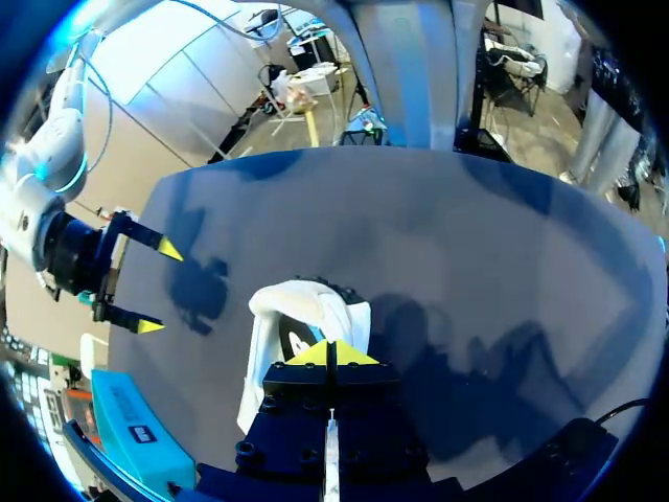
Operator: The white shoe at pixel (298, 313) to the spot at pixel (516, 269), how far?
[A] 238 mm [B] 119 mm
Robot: [A] 238 mm
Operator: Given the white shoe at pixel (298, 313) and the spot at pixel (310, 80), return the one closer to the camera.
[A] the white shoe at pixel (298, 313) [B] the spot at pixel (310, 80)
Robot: [A] the white shoe at pixel (298, 313)
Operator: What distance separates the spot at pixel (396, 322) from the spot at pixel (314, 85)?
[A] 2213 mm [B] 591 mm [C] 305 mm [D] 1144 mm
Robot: [A] 2213 mm
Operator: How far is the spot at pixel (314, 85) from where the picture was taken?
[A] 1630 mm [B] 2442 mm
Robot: [A] 1630 mm
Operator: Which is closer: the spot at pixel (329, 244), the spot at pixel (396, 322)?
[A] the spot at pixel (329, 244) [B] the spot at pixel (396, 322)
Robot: [B] the spot at pixel (396, 322)
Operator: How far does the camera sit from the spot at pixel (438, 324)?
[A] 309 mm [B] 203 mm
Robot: [B] 203 mm
